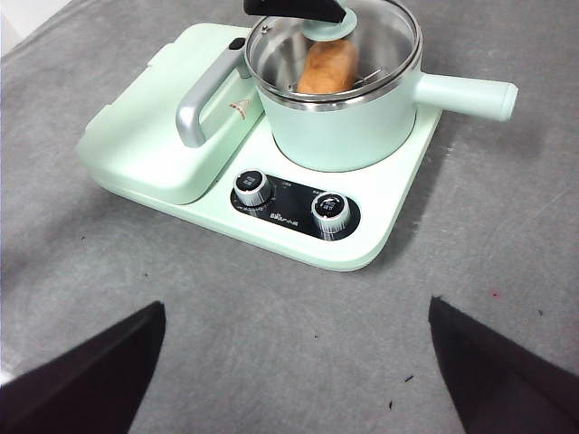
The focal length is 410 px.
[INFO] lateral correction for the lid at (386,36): Right
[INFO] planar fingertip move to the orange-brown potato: Right 3.0 centimeters and up 6.3 centimeters
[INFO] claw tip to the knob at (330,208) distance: 24.0 centimeters
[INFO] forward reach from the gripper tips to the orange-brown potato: 28.8 centimeters
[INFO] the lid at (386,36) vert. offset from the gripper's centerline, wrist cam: Up 9.0 centimeters
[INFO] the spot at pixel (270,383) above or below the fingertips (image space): Below
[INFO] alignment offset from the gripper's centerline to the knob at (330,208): Right 2.9 centimeters and down 5.2 centimeters
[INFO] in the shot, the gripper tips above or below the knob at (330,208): Below
